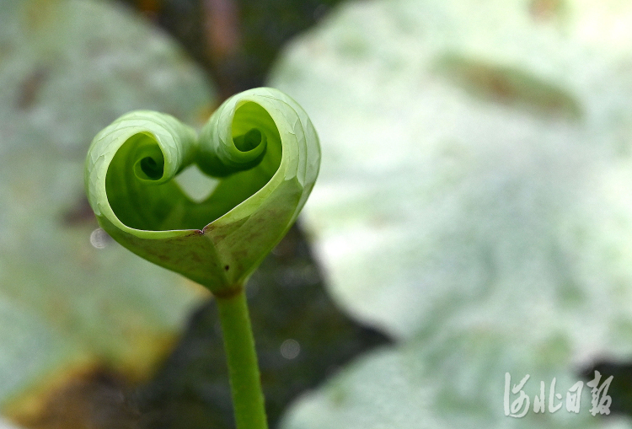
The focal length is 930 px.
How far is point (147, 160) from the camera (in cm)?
32.7
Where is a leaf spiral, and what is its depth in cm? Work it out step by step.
Position in the image: (237, 204)
Edge pixels: (93, 209), (319, 158)
Apparent size = √((319 − 93)² + (209 − 158)²) = 232 px
Actual size ≈ 8.0 cm
Distance = focal length × actual size / apparent size = 930 × 8.0 / 232 = 32.1 cm
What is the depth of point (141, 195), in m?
0.327
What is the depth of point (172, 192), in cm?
33.8
